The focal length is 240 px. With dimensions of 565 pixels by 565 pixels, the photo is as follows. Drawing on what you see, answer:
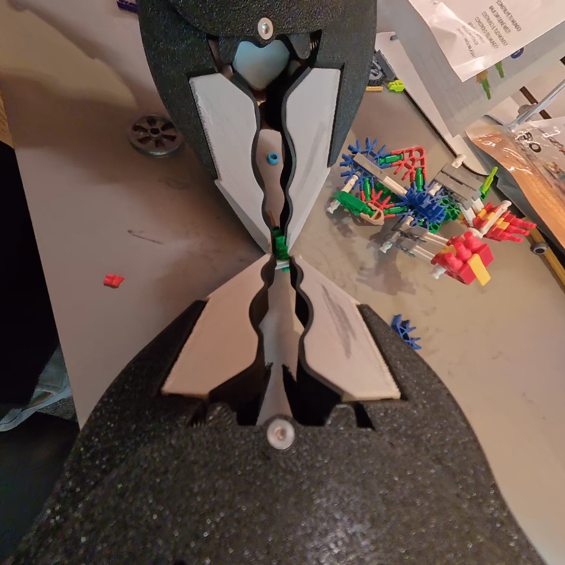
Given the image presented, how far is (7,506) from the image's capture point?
0.428 meters

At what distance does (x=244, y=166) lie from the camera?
0.397 ft

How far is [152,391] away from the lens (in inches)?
2.50

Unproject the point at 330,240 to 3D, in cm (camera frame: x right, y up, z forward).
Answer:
(3.9, 3.3, 18.9)

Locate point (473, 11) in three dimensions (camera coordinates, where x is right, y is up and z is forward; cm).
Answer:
(12.0, 17.0, 14.9)

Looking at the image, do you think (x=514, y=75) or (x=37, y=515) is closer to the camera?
(x=514, y=75)

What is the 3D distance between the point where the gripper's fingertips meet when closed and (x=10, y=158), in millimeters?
195

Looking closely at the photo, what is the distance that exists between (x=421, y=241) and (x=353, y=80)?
11.2 cm

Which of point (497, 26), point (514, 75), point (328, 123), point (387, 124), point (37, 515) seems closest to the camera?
point (328, 123)

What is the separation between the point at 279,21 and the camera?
8.7 centimetres

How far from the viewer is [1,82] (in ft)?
0.554

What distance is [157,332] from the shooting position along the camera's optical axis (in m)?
0.141

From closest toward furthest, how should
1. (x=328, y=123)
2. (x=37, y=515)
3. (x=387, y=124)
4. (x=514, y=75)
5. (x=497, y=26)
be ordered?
1. (x=328, y=123)
2. (x=497, y=26)
3. (x=514, y=75)
4. (x=387, y=124)
5. (x=37, y=515)

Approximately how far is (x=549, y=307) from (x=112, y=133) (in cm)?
39.6

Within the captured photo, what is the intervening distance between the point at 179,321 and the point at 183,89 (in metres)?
0.094

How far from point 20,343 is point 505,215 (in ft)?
1.129

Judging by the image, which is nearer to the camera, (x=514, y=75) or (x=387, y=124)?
(x=514, y=75)

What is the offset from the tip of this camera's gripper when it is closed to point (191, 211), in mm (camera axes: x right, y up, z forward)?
(-66, 37, 19)

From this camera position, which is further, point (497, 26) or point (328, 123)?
point (497, 26)

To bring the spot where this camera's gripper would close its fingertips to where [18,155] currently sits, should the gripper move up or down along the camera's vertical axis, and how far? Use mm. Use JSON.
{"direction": "up", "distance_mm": 68}

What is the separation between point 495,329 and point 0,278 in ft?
1.123

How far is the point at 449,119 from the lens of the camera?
221mm

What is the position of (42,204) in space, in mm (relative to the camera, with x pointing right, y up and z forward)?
(-152, 49, 150)

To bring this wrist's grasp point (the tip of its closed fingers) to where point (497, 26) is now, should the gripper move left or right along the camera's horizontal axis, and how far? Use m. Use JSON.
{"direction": "right", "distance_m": 0.129}

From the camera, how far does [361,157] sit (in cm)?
18.0

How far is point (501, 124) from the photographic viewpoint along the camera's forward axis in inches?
11.40

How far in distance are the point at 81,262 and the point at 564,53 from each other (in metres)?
0.352
